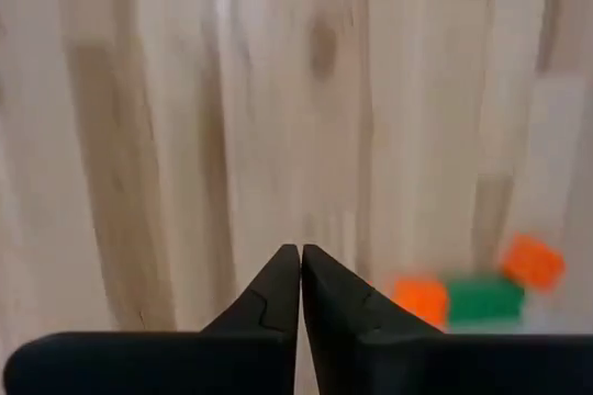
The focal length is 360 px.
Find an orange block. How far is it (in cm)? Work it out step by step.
Position in the image: (421, 298)
Endpoints: (396, 283), (447, 308)
Size in the image = √((447 - 396)² + (308 - 283)²) = 57 px
True size ≈ 4.1 cm
Distance = focal length × true size / size in the image = 360 × 4.1 / 57 = 25.9 cm
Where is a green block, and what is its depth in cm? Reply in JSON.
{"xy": [484, 301], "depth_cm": 26.7}
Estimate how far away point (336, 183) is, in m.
0.24
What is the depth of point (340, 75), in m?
0.23
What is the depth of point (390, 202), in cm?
25.4
